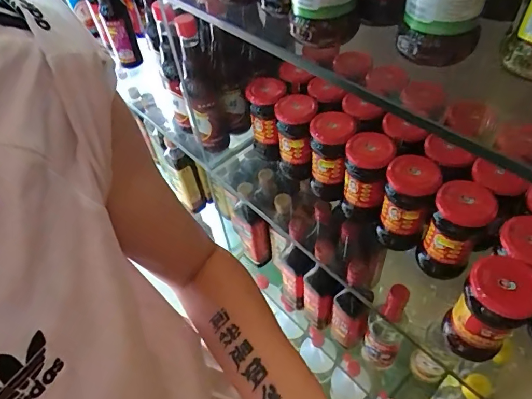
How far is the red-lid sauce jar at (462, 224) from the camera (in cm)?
50.0
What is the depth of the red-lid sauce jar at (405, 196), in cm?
53.6
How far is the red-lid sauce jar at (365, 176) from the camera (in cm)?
57.1
